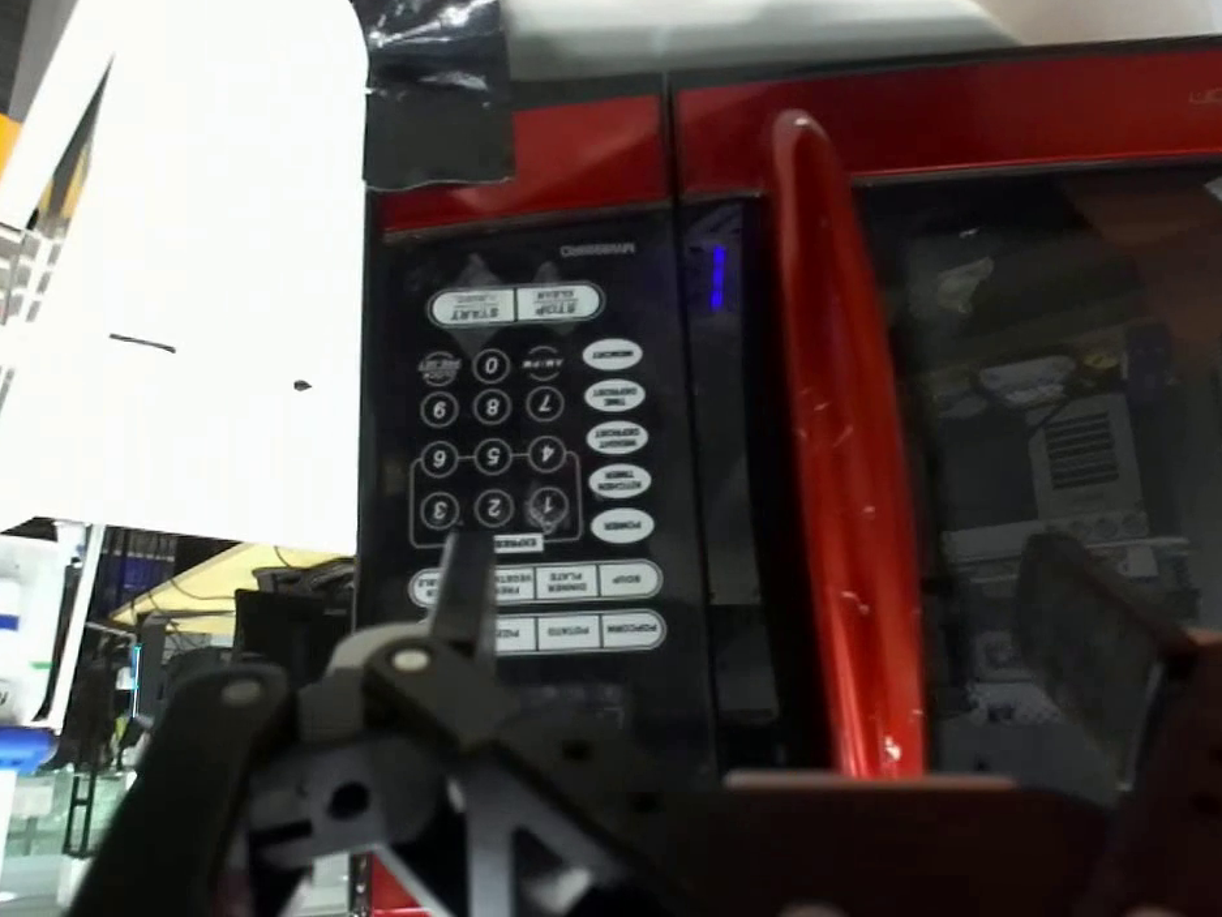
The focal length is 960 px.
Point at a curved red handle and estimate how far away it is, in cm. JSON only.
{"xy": [840, 377], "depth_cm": 24.6}
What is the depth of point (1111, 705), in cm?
13.3
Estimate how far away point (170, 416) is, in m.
0.69
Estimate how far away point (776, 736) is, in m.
0.26
